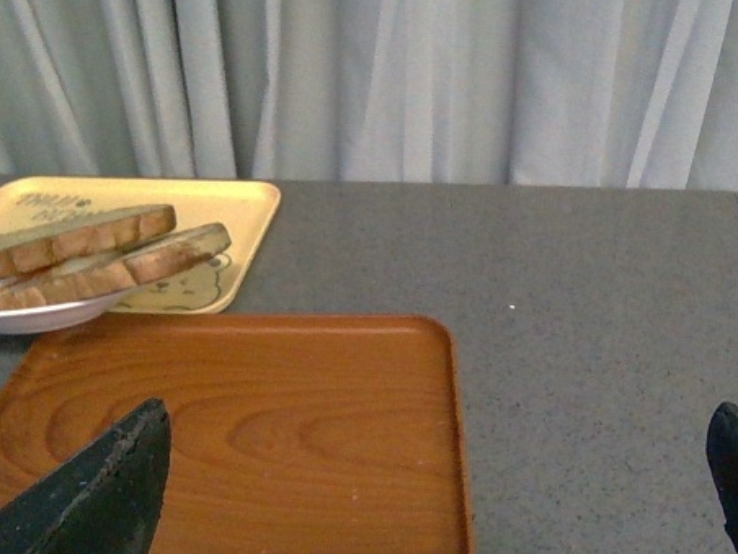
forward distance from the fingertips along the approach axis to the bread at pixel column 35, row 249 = 31.4 cm
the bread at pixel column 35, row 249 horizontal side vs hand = left
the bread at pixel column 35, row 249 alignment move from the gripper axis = 24.8 cm left, 13.7 cm down
